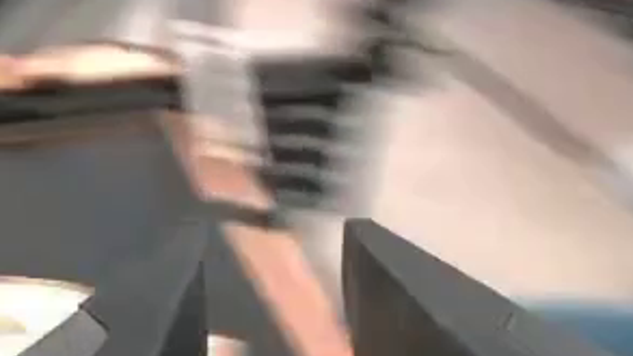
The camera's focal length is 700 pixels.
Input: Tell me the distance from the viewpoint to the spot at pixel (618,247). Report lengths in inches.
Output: That's 86.7 inches.
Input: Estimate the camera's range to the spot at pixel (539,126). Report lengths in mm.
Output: I'd estimate 2764 millimetres.
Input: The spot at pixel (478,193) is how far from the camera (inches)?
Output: The camera is 91.8 inches from the spot at pixel (478,193).
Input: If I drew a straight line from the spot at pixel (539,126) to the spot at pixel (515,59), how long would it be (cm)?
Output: Approximately 58.8 centimetres.
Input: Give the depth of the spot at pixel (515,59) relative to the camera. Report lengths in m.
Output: 3.246 metres, roughly.
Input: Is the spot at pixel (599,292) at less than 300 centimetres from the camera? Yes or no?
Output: yes
